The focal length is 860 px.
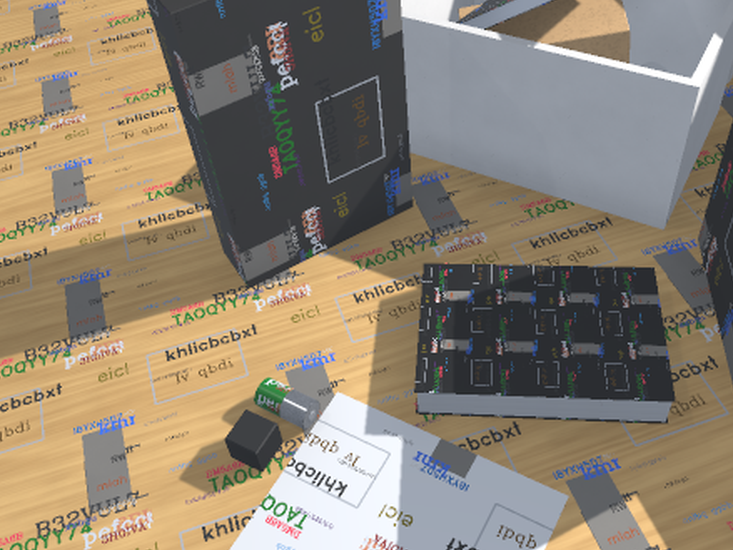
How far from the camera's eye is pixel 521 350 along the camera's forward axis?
721 millimetres

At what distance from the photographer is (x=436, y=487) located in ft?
2.24

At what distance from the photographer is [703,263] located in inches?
31.75

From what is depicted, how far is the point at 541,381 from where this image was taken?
69.9cm

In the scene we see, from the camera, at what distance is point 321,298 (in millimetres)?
819

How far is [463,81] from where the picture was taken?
835 mm

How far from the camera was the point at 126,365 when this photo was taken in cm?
78.7

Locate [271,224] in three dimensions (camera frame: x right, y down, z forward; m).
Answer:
(-0.088, -0.046, 0.795)

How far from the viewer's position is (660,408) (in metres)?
0.69

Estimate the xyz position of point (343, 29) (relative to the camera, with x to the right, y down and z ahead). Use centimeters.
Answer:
(-1.9, -19.8, 69.6)

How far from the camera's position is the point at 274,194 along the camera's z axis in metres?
0.77
